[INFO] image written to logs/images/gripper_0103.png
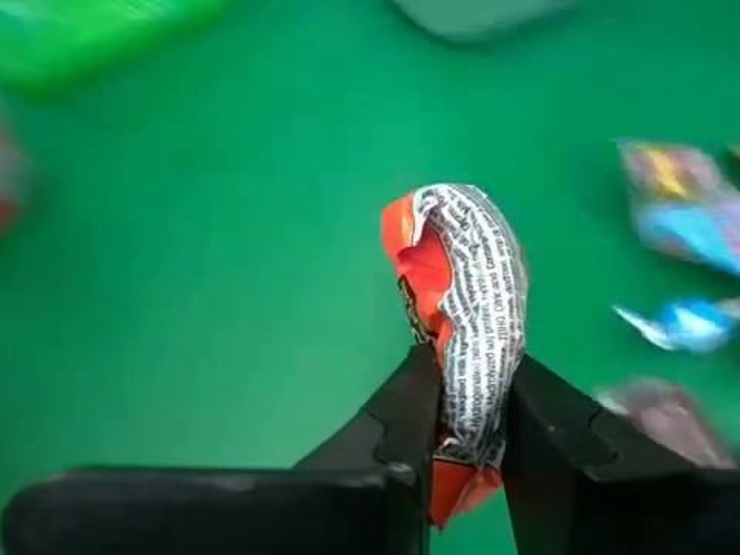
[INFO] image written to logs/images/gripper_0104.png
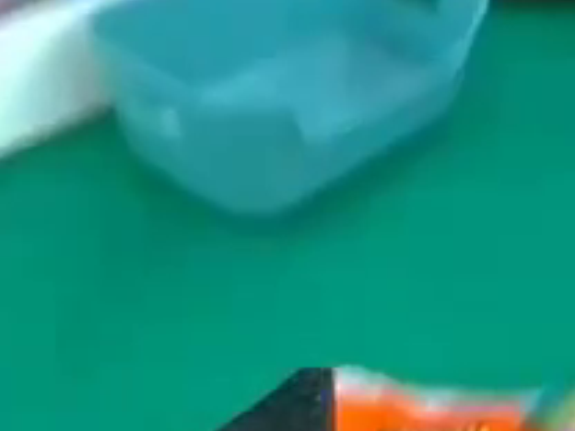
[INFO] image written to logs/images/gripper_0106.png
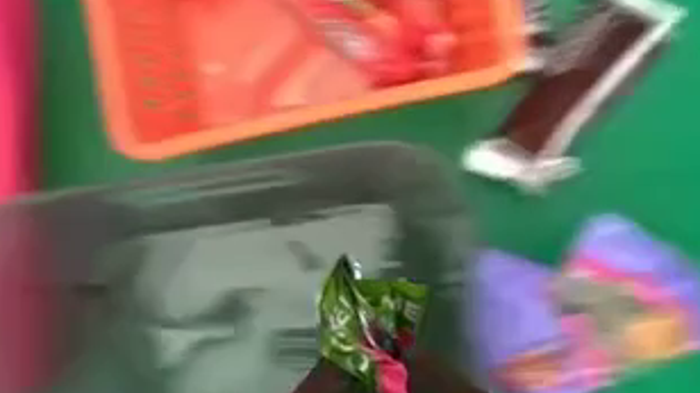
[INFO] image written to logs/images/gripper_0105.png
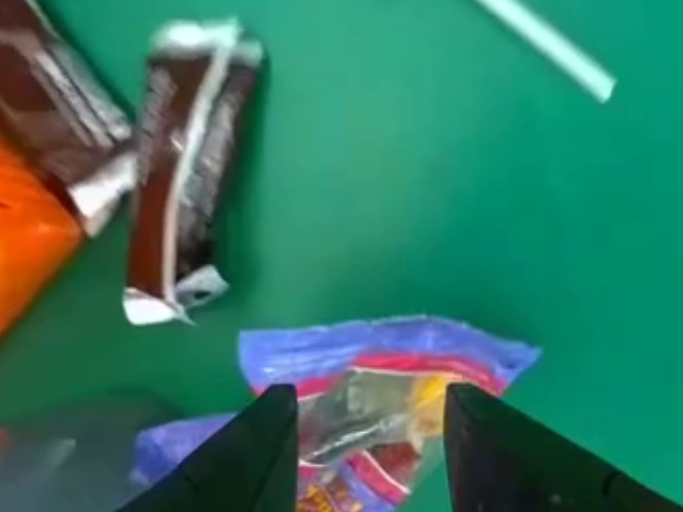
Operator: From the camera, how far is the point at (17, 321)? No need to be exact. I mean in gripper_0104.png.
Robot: In camera coordinates, the point at (17, 321) has a depth of 0.31 meters.
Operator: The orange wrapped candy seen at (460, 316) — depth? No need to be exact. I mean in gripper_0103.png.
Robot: The orange wrapped candy seen at (460, 316) sits 0.09 meters from the camera.
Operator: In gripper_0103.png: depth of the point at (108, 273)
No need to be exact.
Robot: Along the camera's viewing axis, the point at (108, 273) is 0.21 meters out.
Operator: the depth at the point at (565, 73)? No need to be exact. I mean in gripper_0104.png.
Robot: Looking through the camera, the point at (565, 73) is about 0.43 meters away.
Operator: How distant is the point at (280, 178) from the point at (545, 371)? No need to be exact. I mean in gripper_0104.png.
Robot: The point at (280, 178) lies at a distance from the point at (545, 371) of about 0.12 meters.
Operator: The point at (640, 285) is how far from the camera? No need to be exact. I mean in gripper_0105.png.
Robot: Looking through the camera, the point at (640, 285) is about 0.16 meters away.
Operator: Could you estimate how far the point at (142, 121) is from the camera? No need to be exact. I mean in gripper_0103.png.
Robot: Along the camera's viewing axis, the point at (142, 121) is 0.25 meters out.
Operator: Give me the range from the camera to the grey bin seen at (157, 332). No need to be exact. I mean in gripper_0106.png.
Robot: Seen from the camera, the grey bin seen at (157, 332) lies at a depth of 0.26 meters.
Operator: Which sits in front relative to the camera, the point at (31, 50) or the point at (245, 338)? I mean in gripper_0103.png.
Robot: Of the point at (31, 50) and the point at (245, 338), nearest the camera position is the point at (245, 338).
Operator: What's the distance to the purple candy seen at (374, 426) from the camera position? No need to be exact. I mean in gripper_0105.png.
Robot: The purple candy seen at (374, 426) sits 0.16 meters from the camera.
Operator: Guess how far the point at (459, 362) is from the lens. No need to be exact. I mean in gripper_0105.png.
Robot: The distance from the camera to the point at (459, 362) is 0.16 meters.
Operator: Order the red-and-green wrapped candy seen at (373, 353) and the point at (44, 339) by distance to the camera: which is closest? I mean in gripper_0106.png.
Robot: Between the red-and-green wrapped candy seen at (373, 353) and the point at (44, 339), the lens is nearest to the red-and-green wrapped candy seen at (373, 353).
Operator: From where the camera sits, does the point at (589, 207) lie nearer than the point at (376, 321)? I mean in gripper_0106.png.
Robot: nope
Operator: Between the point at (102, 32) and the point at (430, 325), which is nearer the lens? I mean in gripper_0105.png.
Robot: Of the point at (430, 325) and the point at (102, 32), the shallower in depth is the point at (430, 325).
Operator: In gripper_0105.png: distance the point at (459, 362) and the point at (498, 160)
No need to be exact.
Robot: Going straight from the point at (459, 362) to the point at (498, 160) covers 0.05 meters.
